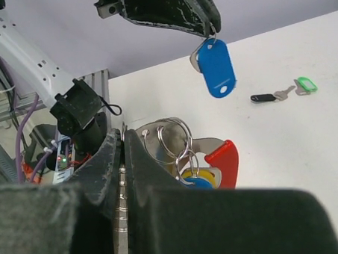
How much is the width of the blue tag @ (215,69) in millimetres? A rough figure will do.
I'd put it at 21 mm.
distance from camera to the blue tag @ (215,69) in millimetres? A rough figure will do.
I'd say 189 mm.
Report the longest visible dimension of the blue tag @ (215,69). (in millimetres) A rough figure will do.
Roughly 39 mm.
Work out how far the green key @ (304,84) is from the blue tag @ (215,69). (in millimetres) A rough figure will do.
About 482 mm.
